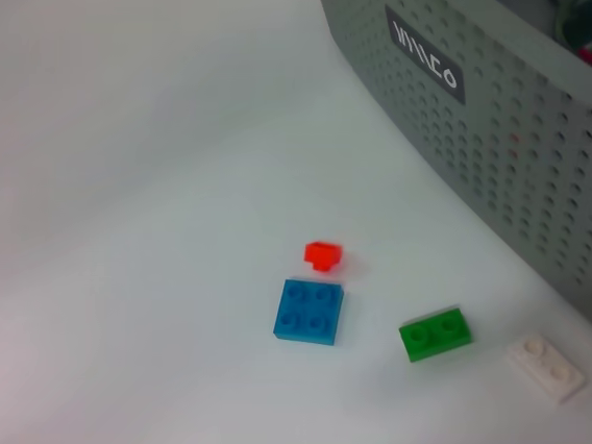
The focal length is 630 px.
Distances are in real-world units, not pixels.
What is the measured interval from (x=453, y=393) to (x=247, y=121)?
8.43 inches

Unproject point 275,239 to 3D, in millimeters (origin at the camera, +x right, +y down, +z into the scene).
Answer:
(-12, 10, 364)

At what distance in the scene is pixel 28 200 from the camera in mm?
432

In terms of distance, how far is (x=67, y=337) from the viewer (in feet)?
1.214

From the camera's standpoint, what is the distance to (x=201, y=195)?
39.4cm

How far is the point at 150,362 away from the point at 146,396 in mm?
19

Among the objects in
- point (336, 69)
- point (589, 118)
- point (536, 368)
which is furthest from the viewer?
point (336, 69)

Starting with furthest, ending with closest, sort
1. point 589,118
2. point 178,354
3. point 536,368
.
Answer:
point 178,354, point 536,368, point 589,118

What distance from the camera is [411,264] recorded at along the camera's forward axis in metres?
0.334

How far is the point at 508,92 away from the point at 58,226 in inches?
11.85

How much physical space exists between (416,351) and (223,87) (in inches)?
9.05

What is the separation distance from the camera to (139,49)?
47.6 cm

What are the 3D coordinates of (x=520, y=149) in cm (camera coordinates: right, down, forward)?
(8.5, -2.7, 24.0)

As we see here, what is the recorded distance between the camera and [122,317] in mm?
366

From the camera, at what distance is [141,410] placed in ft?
1.101

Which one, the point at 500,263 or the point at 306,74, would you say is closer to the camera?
the point at 500,263

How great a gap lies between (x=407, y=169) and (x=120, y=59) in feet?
0.800

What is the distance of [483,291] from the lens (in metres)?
0.317

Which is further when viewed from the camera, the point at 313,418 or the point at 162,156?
the point at 162,156

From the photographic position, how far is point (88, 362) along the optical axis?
1.175ft

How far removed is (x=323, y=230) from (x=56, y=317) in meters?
0.168

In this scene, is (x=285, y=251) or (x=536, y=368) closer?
(x=536, y=368)

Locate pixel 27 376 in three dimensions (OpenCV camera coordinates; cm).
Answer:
(-15.4, 8.9, 36.4)
